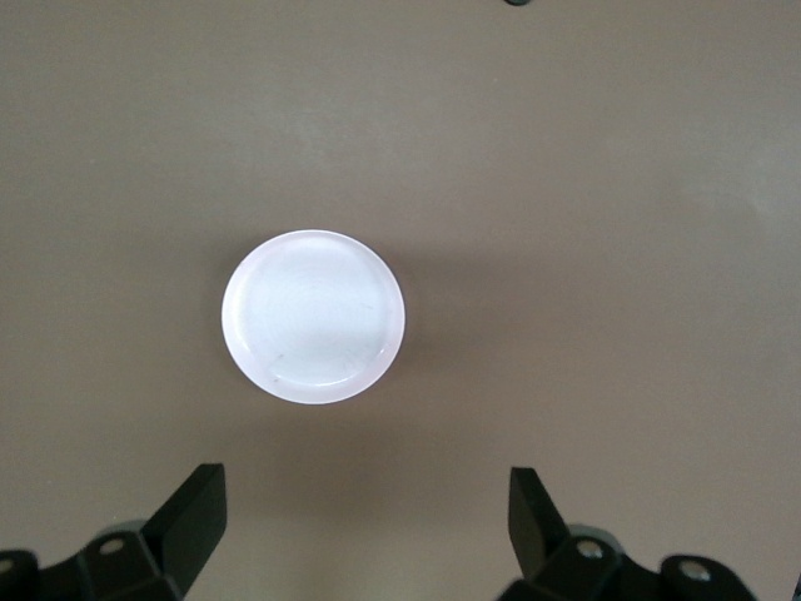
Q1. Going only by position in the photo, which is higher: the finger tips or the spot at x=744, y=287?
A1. The spot at x=744, y=287 is higher in the photo.

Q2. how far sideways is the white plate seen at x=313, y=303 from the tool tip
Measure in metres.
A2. Probably 0.080 metres left.

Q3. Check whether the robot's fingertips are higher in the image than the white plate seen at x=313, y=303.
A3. No.

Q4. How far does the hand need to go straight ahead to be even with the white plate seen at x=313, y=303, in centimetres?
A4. 35.1 centimetres or so.

